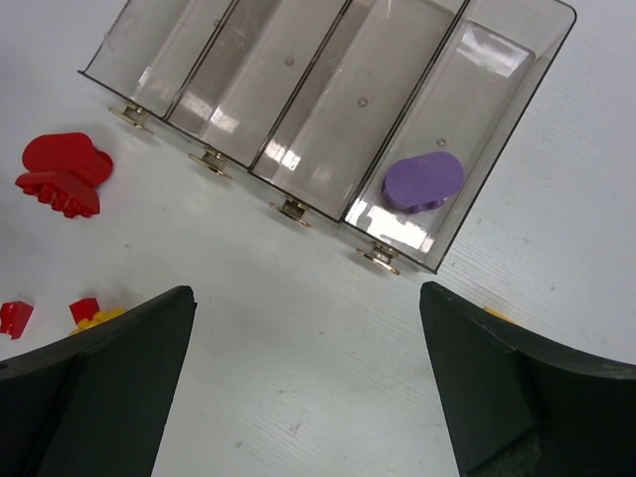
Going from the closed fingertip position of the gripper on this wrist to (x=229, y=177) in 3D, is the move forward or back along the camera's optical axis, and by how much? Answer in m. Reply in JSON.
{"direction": "forward", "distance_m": 0.178}

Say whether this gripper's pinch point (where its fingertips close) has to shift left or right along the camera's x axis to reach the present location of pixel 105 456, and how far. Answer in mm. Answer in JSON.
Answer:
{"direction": "left", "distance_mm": 43}

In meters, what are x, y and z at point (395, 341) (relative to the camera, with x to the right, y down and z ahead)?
(0.066, 0.087, 0.343)

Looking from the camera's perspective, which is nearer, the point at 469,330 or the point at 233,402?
the point at 469,330

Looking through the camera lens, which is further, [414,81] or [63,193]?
[414,81]

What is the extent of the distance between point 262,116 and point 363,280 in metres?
0.17

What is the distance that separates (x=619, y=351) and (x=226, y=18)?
1.396 ft

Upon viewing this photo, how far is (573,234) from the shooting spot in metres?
0.34

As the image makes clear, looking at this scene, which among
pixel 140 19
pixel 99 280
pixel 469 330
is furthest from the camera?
pixel 99 280

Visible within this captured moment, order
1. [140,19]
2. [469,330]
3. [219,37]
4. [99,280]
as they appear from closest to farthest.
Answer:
[469,330], [219,37], [140,19], [99,280]

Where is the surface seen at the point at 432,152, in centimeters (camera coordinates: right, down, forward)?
(10.0, -7.9, 34.9)

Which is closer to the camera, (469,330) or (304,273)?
(469,330)

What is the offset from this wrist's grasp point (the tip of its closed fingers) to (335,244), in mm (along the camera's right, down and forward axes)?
(19, -16, 202)

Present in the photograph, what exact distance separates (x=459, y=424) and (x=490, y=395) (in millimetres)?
26

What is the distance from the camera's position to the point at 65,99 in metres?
0.38

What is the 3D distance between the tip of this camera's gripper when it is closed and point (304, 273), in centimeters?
20.3

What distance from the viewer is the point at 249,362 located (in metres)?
0.35

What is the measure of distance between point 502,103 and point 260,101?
218 millimetres

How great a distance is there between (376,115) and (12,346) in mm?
401

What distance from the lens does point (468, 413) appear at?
4.02 inches

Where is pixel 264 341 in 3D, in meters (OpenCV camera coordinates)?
(-0.049, 0.089, 0.350)

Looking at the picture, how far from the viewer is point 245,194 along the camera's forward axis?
1.177ft

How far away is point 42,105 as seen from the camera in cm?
37.6

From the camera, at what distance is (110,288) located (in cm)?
36.2

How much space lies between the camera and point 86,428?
8.1cm

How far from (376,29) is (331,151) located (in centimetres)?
12.1

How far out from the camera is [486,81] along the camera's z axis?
349 mm
